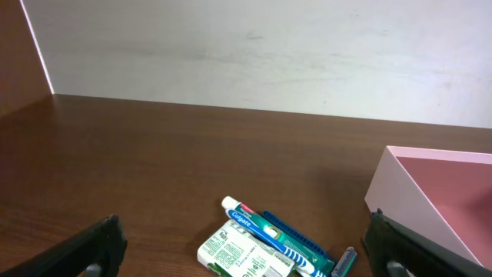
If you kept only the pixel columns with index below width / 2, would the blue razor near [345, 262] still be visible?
no

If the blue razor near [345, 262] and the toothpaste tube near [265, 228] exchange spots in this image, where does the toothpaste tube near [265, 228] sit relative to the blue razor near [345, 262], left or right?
right

